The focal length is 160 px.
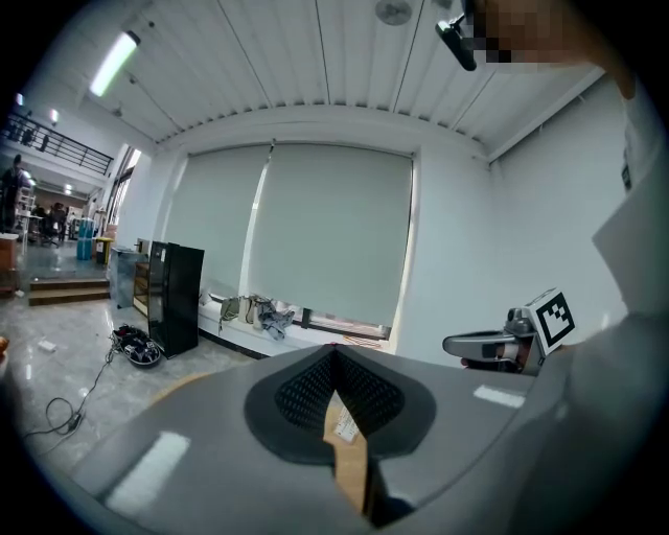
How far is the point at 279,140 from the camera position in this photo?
1693mm

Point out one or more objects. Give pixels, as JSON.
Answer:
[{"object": "black cabinet", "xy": [172, 297]}]

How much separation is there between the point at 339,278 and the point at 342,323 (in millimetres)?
571

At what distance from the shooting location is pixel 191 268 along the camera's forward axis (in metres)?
1.21

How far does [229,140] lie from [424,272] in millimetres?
3020

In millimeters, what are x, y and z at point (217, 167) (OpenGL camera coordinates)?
(-1710, 1463, -1795)

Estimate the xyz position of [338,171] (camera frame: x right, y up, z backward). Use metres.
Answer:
(0.052, 1.073, -1.630)

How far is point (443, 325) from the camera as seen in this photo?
1316 millimetres

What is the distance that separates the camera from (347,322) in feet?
5.78

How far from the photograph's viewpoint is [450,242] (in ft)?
4.38

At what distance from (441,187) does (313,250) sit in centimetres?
151.7

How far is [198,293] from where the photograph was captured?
130.9 cm

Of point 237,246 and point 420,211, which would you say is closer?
point 420,211

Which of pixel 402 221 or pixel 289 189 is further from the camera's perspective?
pixel 289 189

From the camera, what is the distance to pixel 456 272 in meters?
1.32

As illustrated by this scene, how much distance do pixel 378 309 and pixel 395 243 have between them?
0.70 meters

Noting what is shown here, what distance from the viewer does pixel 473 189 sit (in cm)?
132.3
